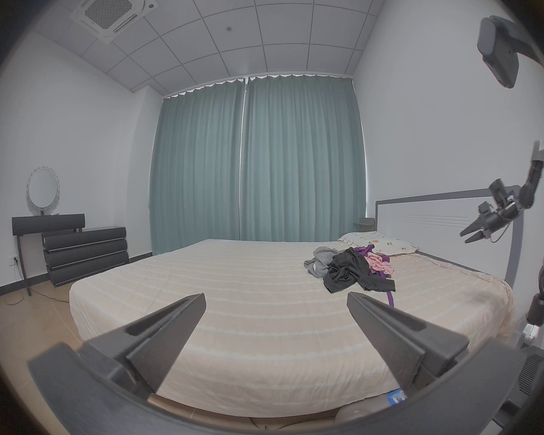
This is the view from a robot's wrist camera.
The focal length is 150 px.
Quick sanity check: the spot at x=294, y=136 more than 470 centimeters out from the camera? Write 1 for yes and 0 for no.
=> 0
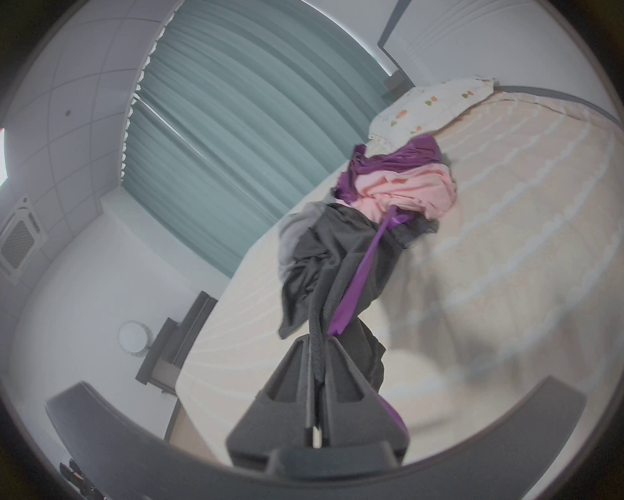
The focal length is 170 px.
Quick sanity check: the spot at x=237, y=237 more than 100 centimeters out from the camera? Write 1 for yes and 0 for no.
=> 1
